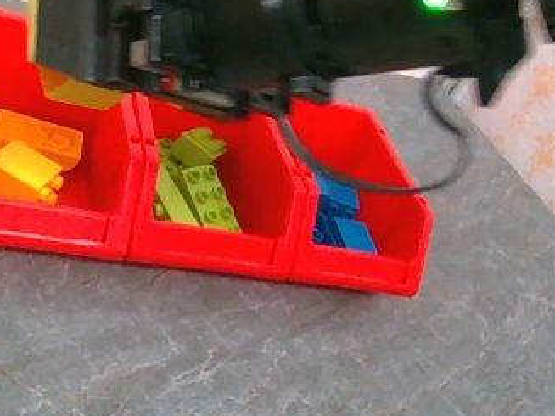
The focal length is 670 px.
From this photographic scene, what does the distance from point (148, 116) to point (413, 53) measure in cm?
26.6

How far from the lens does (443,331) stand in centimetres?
56.9

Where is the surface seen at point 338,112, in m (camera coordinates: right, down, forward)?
(0.054, -0.084, 0.600)

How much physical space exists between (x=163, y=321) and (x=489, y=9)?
0.969 feet

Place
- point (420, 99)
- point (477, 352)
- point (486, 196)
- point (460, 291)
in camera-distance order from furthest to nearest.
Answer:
point (420, 99) → point (486, 196) → point (460, 291) → point (477, 352)

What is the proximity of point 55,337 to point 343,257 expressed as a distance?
8.45 inches

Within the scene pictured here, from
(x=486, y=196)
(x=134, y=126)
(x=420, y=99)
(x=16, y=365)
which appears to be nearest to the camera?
(x=16, y=365)

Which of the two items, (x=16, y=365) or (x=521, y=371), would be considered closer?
(x=16, y=365)

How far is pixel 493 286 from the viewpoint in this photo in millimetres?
659

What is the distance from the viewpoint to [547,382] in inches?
23.01

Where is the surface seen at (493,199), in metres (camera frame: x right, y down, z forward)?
(0.254, -0.010, 0.802)

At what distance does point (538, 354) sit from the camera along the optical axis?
0.611 meters

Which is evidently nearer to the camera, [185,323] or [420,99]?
[185,323]

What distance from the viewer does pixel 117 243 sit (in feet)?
1.371

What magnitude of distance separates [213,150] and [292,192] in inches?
3.82

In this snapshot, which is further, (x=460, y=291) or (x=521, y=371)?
(x=460, y=291)

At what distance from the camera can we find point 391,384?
49.3 centimetres

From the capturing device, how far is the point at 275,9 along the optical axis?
9.28 inches

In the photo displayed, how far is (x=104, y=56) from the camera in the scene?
0.262 meters

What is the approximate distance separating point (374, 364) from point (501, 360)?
143 mm

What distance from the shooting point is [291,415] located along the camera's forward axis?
1.407ft

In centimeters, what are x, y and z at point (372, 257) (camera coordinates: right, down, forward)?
(7.2, 3.8, 51.1)

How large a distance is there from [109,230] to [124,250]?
17 millimetres
